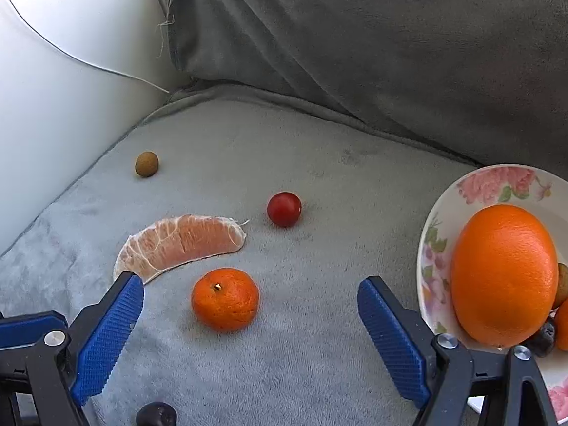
Prompt: Checking: how far is the grey blanket near (478, 41) from my camera right now? Roughly is fine.
Response: Approx. 0.13 metres.

Prompt: From the grey blanket near (478, 41), how far is the red cherry tomato near (285, 206)? Roughly is fine.
Response: Approx. 0.18 metres.

